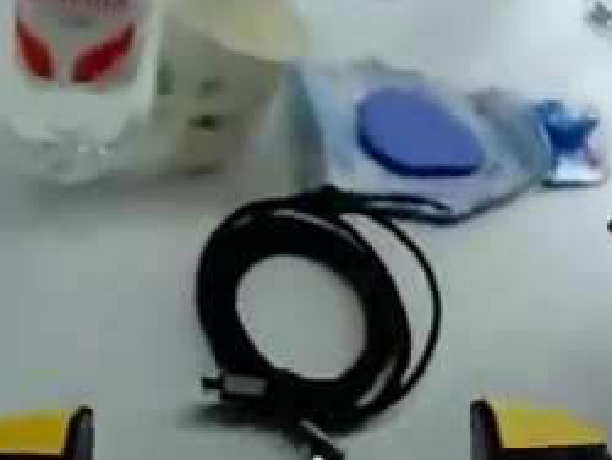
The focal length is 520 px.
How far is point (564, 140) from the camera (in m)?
0.418
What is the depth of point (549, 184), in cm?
38.8
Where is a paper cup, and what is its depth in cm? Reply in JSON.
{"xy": [250, 57], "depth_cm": 20.7}
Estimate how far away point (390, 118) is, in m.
0.333
